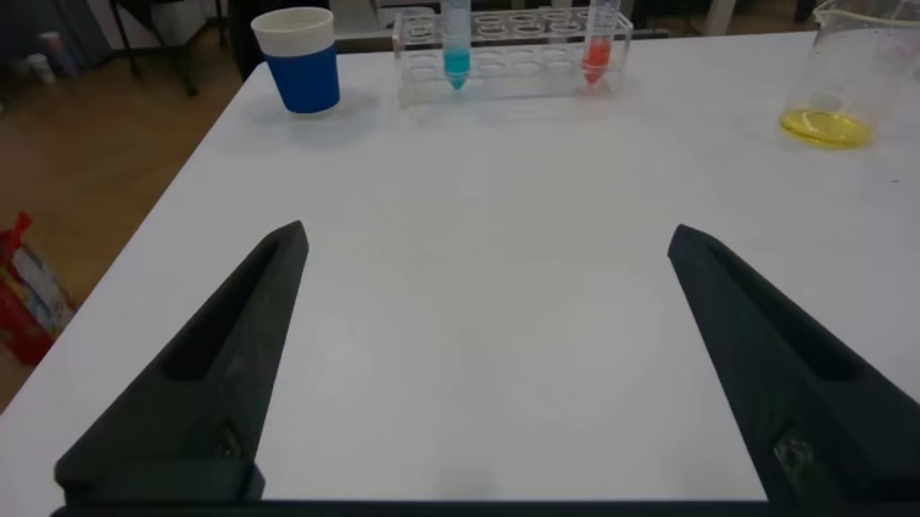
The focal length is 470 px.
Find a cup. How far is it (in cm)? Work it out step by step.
Position in the image: (295, 36)
Endpoints: (268, 63), (335, 57)
Size in the image = √((335 − 268)² + (63 − 57)²) = 67 px
Physical size ≈ 6.4 cm
Distance = focal length × physical size ÷ size in the image = 470 × 6.4 ÷ 67 = 44.9 cm
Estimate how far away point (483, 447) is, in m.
0.23
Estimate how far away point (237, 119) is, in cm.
48.9
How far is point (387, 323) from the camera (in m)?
0.29
